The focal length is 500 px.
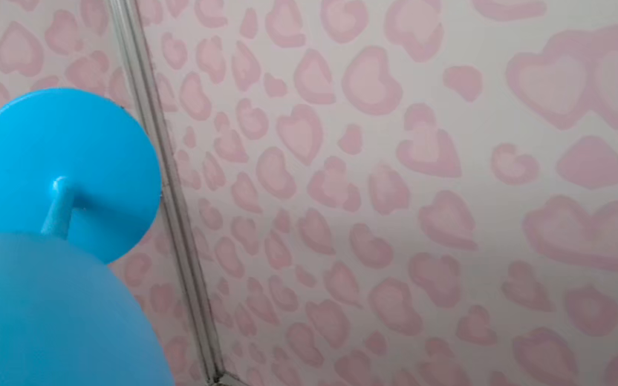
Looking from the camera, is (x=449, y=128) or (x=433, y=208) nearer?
(x=449, y=128)

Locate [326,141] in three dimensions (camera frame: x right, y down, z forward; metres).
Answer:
(0.014, -0.060, 0.648)

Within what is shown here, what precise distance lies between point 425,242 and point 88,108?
501 millimetres

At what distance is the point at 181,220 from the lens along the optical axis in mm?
876

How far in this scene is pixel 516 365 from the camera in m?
0.603

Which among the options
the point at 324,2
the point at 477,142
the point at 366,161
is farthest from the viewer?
the point at 366,161

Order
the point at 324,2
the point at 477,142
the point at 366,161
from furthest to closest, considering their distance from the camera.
the point at 366,161 → the point at 324,2 → the point at 477,142

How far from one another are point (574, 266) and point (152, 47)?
0.614 metres

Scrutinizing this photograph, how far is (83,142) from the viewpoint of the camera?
0.166m

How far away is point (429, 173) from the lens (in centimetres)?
58.5

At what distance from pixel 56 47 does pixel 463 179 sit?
22.95 inches

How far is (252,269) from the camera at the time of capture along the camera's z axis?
823 millimetres

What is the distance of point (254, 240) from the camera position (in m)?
0.794

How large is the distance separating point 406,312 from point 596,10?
1.176 ft

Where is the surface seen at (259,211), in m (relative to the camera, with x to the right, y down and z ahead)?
(-0.082, 0.027, 0.766)

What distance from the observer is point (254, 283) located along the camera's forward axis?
832 mm

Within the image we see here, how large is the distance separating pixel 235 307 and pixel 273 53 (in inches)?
17.48

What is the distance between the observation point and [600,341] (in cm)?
54.3

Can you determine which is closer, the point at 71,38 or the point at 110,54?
the point at 71,38

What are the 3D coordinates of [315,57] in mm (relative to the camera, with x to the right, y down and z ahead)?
(1, -152, 614)

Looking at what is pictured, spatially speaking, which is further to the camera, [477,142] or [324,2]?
[324,2]

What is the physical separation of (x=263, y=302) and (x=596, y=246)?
470 millimetres

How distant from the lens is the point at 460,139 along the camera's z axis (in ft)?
1.810
